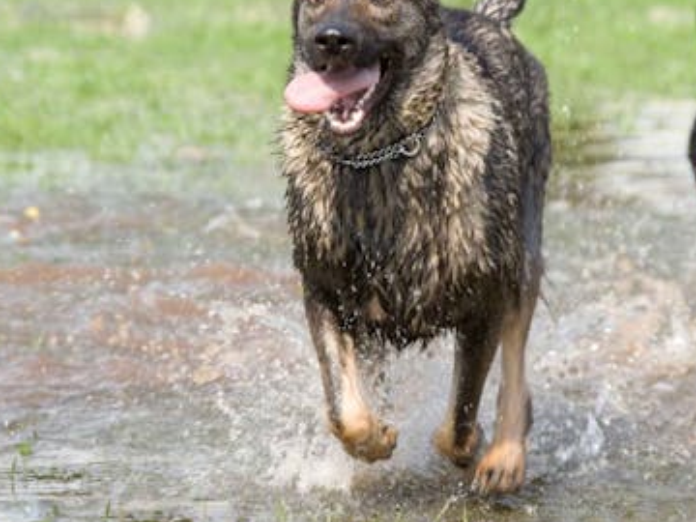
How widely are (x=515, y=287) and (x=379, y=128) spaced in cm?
98

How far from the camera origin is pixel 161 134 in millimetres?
27796

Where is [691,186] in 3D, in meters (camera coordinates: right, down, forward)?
(2.04, -0.44, 24.00)

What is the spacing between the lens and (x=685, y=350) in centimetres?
1611

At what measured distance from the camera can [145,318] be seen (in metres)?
17.3

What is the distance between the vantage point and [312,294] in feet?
40.9

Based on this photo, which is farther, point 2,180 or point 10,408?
point 2,180

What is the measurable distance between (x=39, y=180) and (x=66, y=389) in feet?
29.9

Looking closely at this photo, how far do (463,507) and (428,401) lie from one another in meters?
2.49

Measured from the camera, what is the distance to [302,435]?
45.2 ft

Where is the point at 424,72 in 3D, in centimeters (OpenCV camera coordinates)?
(22, -55, 1179)

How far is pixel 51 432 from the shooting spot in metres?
14.0

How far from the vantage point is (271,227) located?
21481mm

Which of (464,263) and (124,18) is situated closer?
(464,263)

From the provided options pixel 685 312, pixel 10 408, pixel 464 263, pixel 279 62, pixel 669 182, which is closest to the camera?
pixel 464 263

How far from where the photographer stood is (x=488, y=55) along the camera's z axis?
13.2 metres

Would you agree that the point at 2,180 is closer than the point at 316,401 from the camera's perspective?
No

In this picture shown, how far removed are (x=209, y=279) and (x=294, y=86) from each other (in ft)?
23.7

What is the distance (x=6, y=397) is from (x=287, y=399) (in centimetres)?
105

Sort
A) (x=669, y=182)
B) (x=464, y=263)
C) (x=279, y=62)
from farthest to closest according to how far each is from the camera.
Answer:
1. (x=279, y=62)
2. (x=669, y=182)
3. (x=464, y=263)

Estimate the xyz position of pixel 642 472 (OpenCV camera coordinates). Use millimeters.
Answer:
(930, 668, 12710)

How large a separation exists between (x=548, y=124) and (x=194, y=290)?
3.97 meters

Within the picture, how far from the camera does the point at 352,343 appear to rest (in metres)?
12.4
